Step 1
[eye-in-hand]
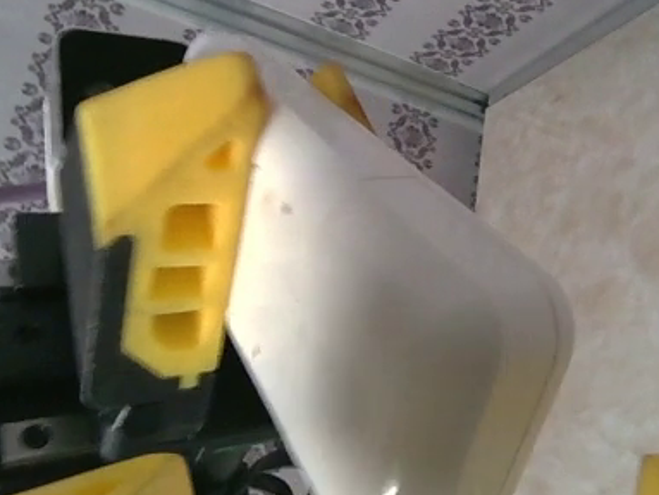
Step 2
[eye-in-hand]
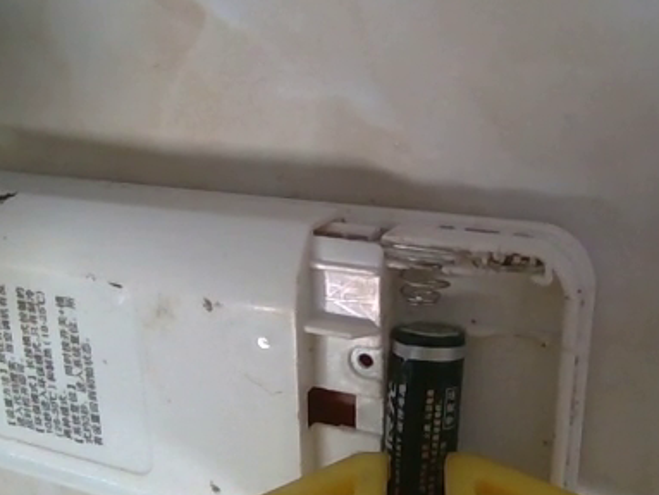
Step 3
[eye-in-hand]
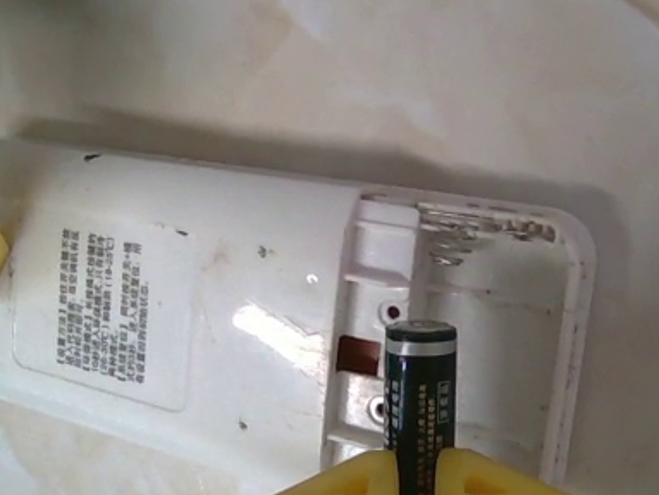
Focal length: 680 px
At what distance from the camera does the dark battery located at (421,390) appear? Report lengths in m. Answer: about 0.088 metres
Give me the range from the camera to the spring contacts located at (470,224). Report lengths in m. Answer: about 0.105 metres
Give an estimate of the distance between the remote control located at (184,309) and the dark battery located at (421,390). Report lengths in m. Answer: about 0.047 metres
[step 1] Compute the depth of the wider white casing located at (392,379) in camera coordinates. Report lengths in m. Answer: about 0.089 metres
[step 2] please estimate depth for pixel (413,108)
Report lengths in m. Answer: about 0.094 metres
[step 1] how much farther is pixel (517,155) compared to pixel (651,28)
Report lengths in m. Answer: about 0.167 metres
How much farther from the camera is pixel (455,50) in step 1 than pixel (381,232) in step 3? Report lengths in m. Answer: 0.702 metres
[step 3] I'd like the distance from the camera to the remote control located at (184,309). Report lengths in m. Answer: about 0.118 metres
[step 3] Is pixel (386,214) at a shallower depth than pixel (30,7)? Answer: yes
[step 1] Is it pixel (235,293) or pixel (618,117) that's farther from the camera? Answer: pixel (618,117)
